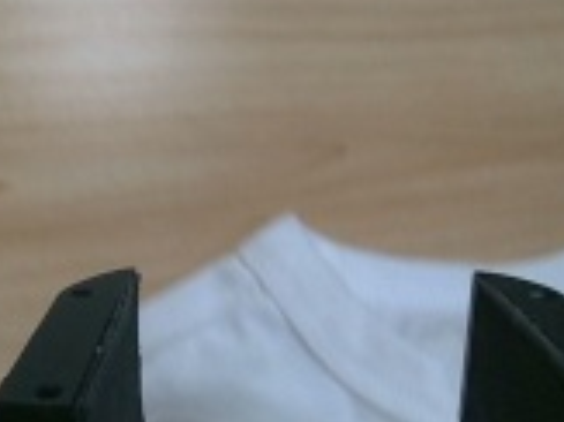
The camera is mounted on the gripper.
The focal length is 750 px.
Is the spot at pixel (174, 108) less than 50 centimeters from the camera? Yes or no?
Yes
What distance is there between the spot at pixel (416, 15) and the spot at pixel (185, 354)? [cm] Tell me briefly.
~16.1 centimeters
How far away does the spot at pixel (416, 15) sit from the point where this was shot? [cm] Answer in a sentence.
I'd say 27.7 centimeters.
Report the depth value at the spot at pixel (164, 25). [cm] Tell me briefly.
Approximately 24.2 centimeters.
